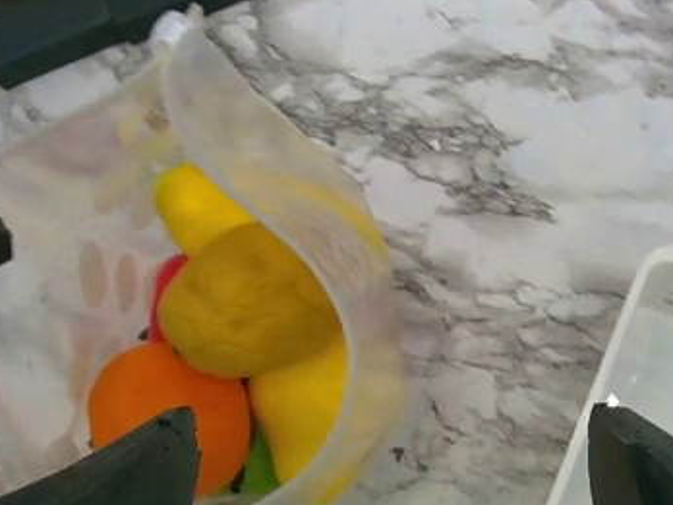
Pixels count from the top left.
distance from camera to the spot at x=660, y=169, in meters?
Approximately 0.452 m.

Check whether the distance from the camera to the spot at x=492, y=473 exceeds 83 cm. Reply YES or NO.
NO

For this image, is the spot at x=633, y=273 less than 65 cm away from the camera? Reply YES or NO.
YES

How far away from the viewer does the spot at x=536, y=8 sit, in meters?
The camera is 0.502 m from the spot at x=536, y=8.

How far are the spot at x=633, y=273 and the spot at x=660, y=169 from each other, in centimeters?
I get 6.8 cm.

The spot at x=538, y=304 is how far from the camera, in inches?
Depth: 17.6 in.

